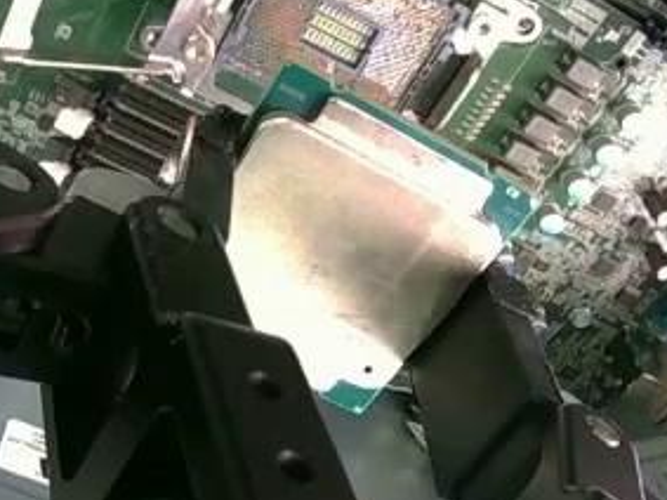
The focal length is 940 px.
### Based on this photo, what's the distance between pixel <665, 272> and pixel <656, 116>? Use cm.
5.3 centimeters

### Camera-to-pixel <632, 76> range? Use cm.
29.1 centimeters

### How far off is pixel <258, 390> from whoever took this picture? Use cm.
8.8 centimeters

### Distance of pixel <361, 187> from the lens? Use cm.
14.8 centimeters

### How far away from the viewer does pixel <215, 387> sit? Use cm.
8.4 centimeters

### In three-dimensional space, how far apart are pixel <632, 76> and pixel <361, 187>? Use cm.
17.2 centimeters

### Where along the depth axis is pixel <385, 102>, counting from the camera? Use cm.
29.0 centimeters

